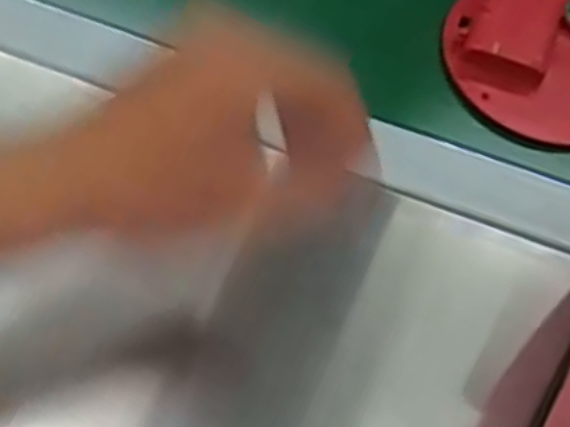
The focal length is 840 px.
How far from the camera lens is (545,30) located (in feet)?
1.743

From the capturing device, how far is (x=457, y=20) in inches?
21.16

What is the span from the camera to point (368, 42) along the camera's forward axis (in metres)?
0.726

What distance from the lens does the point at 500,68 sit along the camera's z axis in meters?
0.519

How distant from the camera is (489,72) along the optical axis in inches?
20.42

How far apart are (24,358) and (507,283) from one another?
1.068ft

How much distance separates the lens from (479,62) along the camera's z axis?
20.40 inches

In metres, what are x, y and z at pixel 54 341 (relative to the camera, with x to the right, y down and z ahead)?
(-0.135, 0.075, 0.479)

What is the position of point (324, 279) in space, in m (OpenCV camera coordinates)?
(0.025, 0.046, 0.612)

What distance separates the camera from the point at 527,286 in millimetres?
597

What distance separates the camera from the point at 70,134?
0.296 metres

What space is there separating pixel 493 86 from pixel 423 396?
0.227 metres

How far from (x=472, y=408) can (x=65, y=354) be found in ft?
0.915

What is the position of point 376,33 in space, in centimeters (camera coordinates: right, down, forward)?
(7.3, -15.1, 72.1)

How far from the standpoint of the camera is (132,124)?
0.296 m
